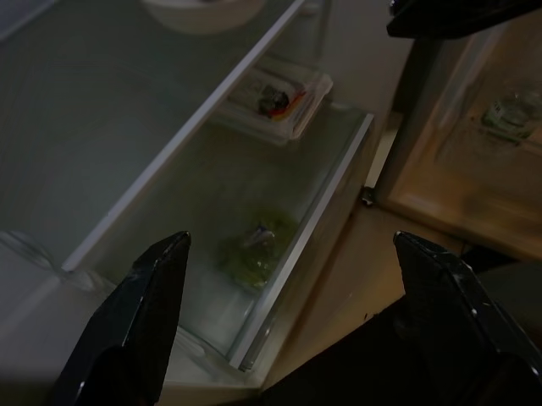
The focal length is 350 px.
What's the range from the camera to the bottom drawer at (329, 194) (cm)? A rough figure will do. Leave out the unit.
55
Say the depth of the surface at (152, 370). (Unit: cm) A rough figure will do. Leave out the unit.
8
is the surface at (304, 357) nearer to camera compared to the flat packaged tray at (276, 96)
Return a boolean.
False
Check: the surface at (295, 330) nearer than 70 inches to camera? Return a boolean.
True
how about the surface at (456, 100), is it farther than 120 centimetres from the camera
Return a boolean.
False
